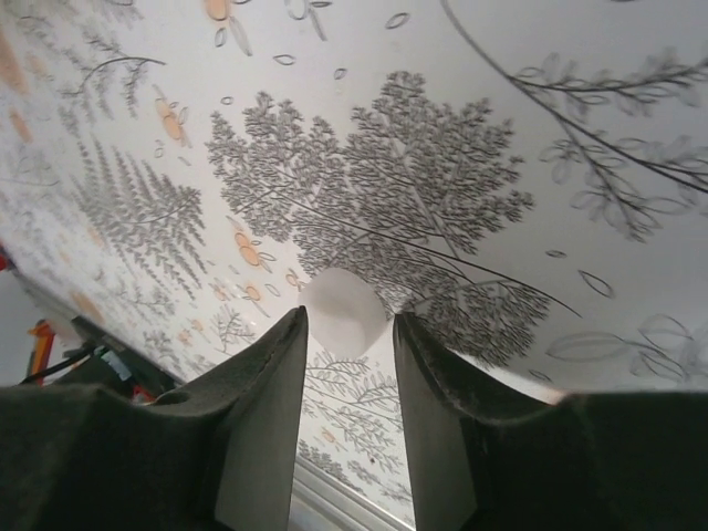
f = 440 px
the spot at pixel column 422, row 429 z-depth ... 0.091 m.
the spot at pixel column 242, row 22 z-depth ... 0.123 m.
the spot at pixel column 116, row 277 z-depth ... 0.326 m.
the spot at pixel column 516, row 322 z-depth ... 0.121 m.
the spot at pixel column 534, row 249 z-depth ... 0.105 m.
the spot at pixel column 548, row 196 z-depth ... 0.096 m.
